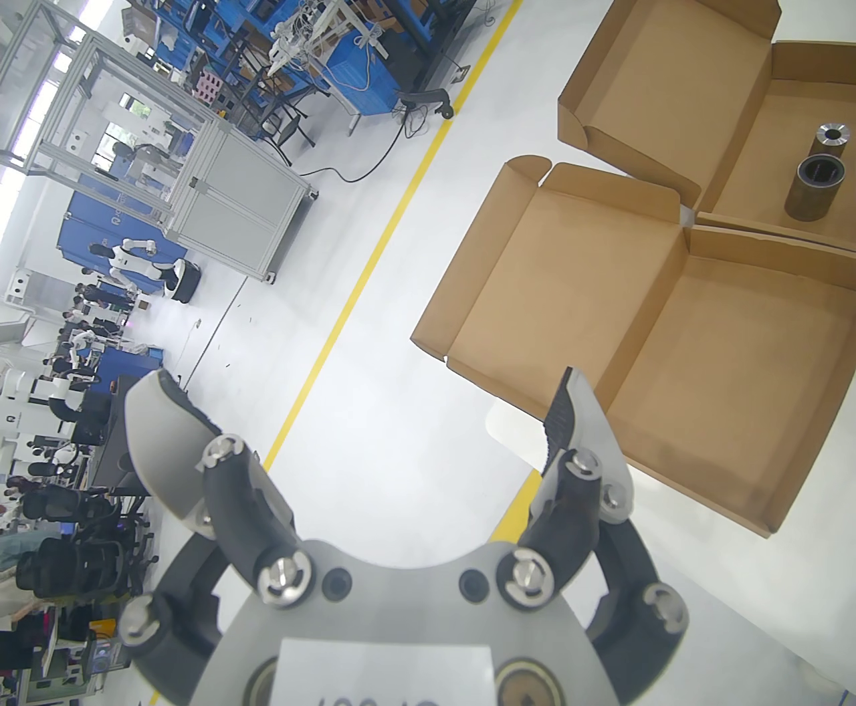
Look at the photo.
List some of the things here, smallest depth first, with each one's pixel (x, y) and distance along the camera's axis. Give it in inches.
1. open cardboard box: [720, 362]; 15.3 in
2. blue plastic bin: [346, 65]; 80.7 in
3. blue cabinet: [113, 363]; 129.5 in
4. white humanoid robot: [180, 278]; 159.9 in

